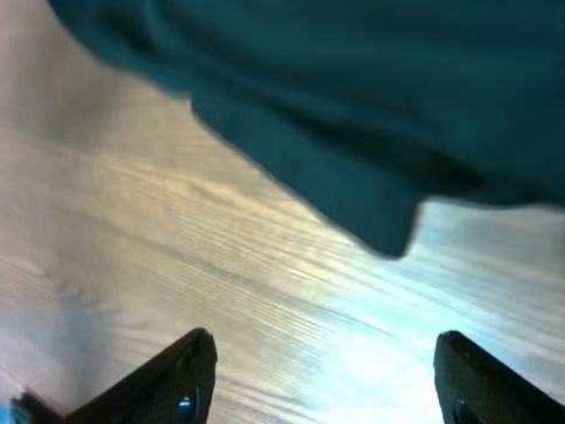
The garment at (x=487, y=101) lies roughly 186 millimetres from the fingertips.
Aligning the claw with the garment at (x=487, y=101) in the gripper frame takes 94 millimetres to the right and 37 millimetres up.
